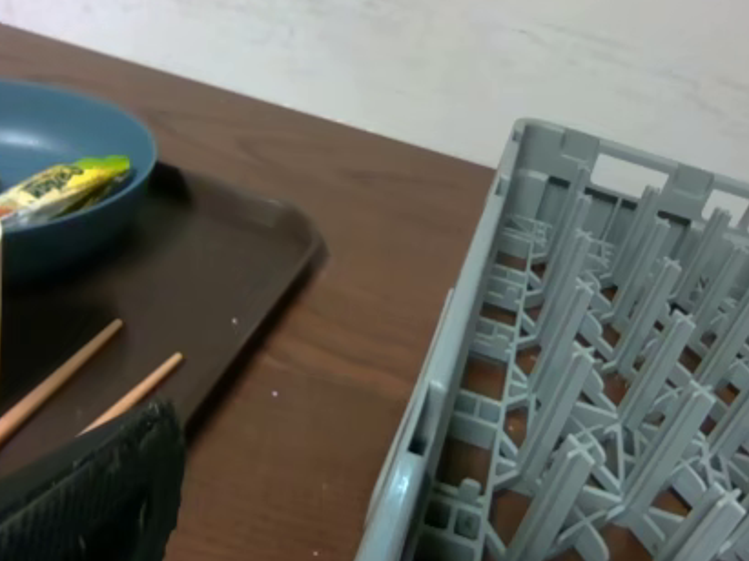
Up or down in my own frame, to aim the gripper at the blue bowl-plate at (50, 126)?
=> Move down.
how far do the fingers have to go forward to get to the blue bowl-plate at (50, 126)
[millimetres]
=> 332mm more.
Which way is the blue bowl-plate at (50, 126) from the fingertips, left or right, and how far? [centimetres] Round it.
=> Should be 29cm left.
